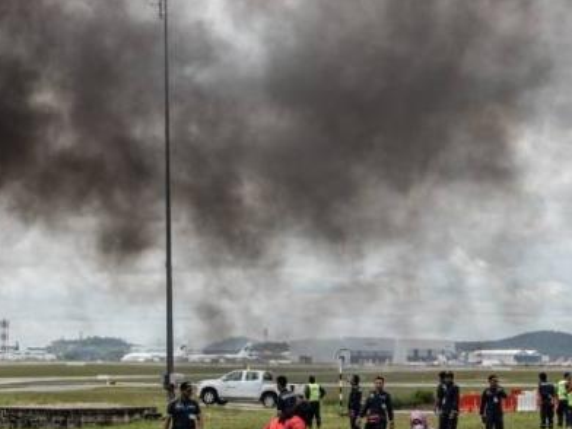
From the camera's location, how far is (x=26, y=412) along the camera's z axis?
52.4 meters

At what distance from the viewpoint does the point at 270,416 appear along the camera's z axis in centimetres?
5628

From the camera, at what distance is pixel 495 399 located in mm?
38449

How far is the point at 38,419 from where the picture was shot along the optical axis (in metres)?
52.2

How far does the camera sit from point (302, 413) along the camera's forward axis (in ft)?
65.8

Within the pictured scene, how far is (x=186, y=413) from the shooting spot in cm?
2839

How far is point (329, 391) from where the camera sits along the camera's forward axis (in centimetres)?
8016

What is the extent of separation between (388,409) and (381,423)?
51.2 feet

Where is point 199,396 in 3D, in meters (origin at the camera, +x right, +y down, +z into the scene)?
(-3.40, 7.15, 68.79)

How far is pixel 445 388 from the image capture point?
3818 cm

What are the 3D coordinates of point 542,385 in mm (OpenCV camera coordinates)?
(7001, 4690, 47346)

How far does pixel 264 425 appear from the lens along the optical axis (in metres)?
50.1

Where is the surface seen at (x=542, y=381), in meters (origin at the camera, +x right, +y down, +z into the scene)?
(7.02, 4.58, 47.47)
